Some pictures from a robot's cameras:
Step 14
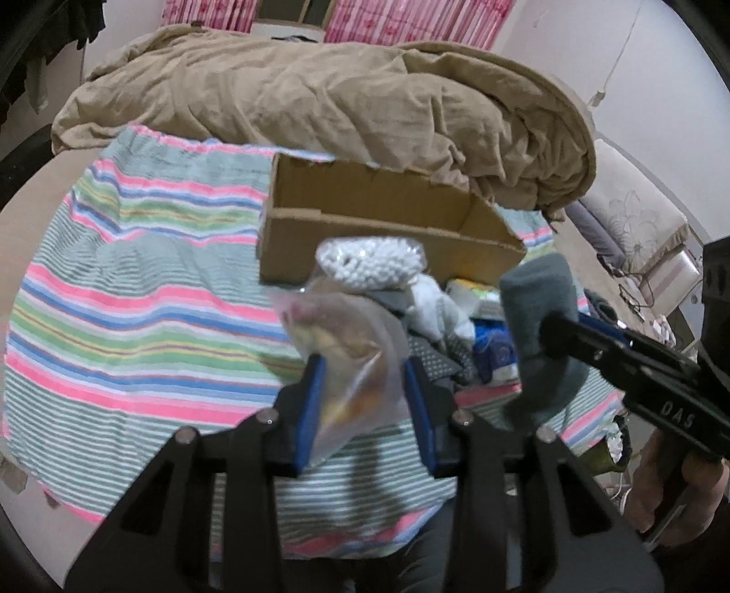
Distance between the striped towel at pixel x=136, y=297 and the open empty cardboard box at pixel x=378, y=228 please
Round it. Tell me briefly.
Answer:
Around 20 cm, point to point.
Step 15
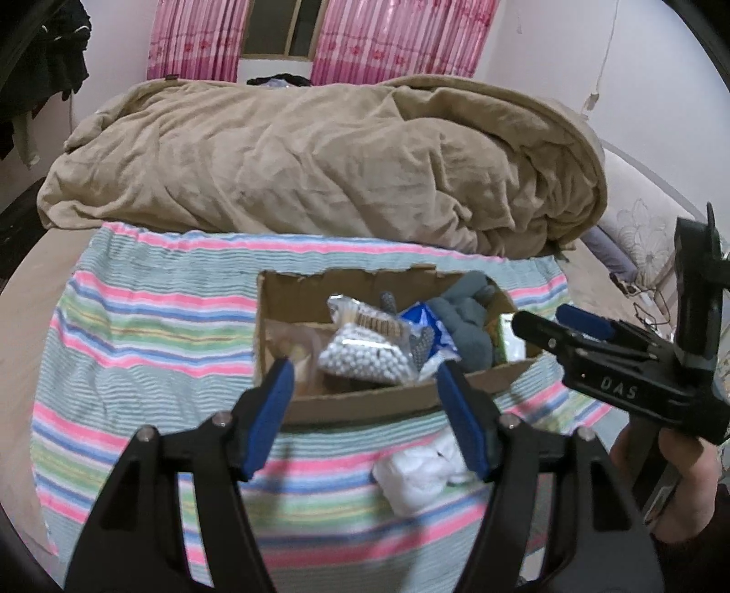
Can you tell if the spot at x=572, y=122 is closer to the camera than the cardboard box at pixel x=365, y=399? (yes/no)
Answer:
no
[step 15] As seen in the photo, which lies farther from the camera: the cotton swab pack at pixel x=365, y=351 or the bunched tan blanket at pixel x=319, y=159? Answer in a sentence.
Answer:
I'd go with the bunched tan blanket.
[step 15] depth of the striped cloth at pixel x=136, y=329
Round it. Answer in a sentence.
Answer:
It's 23 cm away.
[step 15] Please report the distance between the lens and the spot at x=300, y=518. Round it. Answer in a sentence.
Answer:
I'd estimate 15 cm.
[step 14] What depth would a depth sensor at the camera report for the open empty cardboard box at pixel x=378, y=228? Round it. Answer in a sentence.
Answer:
The camera is 19 cm from the open empty cardboard box at pixel x=378, y=228.
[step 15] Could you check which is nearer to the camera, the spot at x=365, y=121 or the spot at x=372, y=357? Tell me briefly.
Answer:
Should be the spot at x=372, y=357.
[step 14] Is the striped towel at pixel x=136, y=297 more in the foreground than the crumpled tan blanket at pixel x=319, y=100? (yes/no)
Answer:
yes
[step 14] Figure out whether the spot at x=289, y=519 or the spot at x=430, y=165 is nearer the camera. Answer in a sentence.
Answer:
The spot at x=289, y=519 is closer.
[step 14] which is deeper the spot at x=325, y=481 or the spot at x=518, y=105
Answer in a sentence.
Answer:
The spot at x=518, y=105 lies farther out.
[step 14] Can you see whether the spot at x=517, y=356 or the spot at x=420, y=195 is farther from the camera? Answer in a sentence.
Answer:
The spot at x=420, y=195, it's more distant.
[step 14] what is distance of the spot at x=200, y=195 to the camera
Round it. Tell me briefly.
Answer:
Roughly 27 cm.
